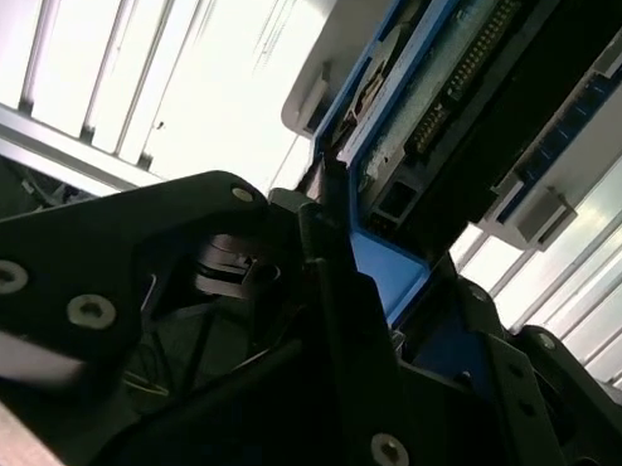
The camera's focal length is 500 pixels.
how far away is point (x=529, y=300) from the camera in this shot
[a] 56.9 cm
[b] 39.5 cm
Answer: b
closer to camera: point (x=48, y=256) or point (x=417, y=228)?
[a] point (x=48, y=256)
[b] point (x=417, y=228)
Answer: a
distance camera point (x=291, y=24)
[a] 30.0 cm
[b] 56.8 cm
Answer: a
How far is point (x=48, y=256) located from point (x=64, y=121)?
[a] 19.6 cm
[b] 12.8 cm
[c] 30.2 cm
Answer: c
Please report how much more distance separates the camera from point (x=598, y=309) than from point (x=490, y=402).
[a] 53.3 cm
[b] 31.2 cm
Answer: b
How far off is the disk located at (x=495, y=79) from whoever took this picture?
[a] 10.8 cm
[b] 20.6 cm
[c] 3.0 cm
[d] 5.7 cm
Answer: a
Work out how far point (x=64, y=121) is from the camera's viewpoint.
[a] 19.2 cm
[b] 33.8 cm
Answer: b
